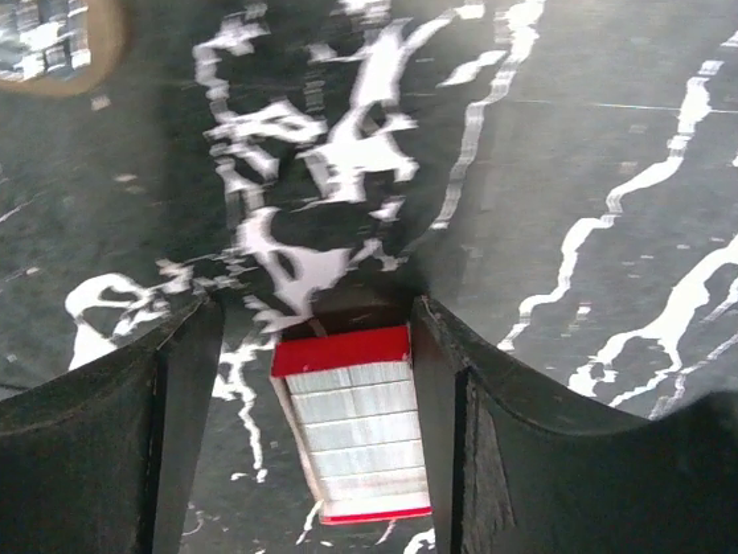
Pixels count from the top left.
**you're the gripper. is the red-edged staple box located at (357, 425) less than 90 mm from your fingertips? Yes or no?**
Yes.

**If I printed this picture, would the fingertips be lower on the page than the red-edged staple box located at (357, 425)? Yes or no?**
No.

